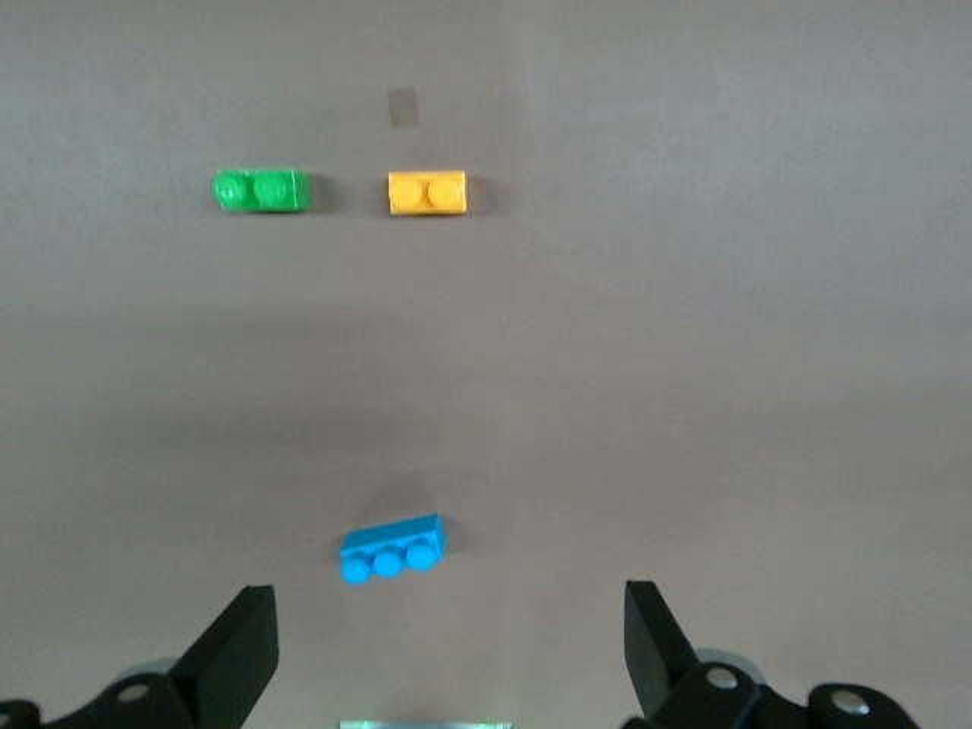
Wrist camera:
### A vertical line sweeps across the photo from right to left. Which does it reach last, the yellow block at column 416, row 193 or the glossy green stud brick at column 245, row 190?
the glossy green stud brick

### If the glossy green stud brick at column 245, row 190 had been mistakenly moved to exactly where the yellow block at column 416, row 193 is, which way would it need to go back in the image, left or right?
left

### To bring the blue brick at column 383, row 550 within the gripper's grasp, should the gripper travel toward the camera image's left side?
yes

